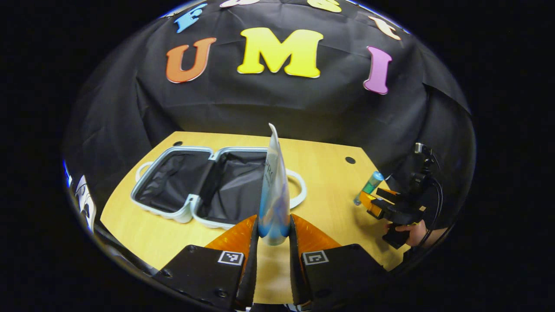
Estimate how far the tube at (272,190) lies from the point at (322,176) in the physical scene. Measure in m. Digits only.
0.417
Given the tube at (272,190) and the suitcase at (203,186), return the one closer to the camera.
tube
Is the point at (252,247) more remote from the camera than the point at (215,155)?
No
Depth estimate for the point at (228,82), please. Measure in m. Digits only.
0.493
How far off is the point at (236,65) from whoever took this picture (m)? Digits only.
0.441
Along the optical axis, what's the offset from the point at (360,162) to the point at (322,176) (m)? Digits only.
-0.093
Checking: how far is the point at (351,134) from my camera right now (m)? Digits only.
0.626
